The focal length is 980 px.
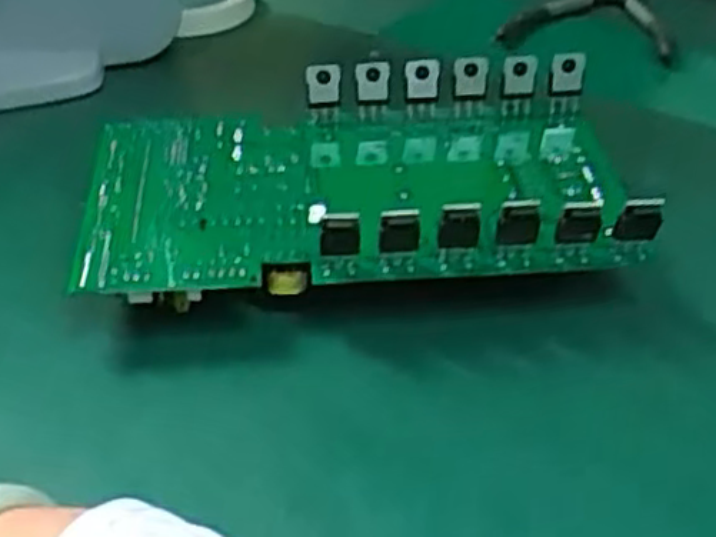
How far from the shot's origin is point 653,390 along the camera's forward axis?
36.5 cm

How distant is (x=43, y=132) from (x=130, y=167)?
14.6 centimetres

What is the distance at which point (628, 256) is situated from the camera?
393mm

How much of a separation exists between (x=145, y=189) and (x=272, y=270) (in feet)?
0.25

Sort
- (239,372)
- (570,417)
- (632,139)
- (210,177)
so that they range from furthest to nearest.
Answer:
(632,139)
(210,177)
(239,372)
(570,417)

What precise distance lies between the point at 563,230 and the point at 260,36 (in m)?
0.38

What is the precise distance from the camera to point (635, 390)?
1.194 feet

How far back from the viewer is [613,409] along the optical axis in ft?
1.17

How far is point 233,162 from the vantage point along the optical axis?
44.4cm

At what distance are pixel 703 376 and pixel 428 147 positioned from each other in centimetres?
18.0

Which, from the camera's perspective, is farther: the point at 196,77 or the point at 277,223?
the point at 196,77

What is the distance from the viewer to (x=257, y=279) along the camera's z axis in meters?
0.38

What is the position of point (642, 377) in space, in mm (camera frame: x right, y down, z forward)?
(105, 41, 369)

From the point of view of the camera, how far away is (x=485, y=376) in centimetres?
37.4

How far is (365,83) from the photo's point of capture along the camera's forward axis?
465 millimetres

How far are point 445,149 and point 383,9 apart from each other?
329 millimetres

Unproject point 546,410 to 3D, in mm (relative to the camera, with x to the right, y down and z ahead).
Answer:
(68, 51, 359)

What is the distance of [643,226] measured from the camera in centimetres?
38.6

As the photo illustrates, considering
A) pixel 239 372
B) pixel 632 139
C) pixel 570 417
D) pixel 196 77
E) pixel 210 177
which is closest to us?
pixel 570 417

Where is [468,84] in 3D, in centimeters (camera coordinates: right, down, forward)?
(5.2, -8.7, 46.7)

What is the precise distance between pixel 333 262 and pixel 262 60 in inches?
13.32

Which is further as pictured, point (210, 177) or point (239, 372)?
point (210, 177)

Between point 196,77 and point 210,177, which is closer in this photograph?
point 210,177
